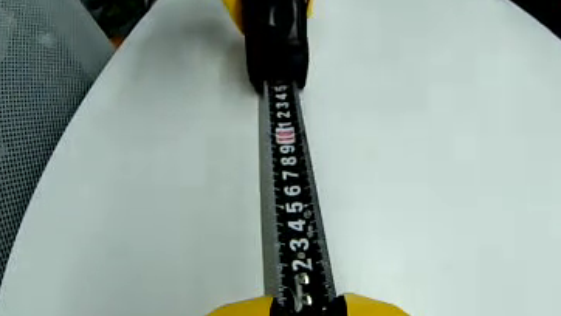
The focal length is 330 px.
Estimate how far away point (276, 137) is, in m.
0.188
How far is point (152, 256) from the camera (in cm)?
14.3
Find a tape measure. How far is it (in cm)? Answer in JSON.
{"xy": [295, 247], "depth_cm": 13.5}
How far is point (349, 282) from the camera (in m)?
0.136
